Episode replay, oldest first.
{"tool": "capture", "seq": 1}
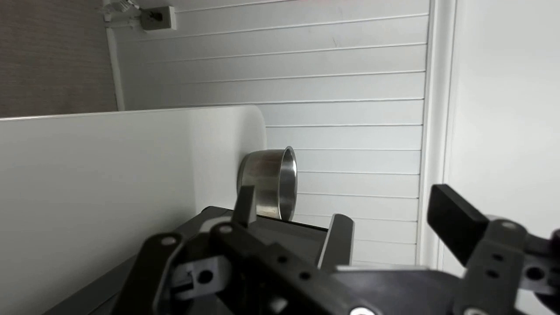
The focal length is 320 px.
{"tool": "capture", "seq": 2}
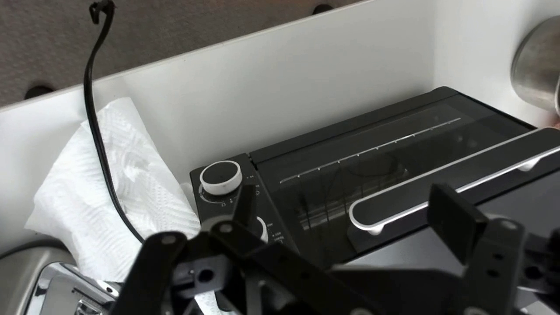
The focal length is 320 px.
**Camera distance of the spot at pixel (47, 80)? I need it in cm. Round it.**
94

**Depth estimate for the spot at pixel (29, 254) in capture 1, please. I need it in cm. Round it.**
22

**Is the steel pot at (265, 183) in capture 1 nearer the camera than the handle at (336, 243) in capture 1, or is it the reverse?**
handle

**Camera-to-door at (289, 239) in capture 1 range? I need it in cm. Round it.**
36

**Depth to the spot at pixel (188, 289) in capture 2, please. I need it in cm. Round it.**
11

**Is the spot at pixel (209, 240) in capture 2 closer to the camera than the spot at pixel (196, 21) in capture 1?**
yes

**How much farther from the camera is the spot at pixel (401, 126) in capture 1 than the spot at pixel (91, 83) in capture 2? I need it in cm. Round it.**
72

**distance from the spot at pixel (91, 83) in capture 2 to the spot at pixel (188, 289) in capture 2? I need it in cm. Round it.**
29

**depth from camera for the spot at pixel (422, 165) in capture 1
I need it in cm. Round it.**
105

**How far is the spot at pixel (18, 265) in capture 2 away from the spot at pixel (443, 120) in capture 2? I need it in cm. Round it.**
49

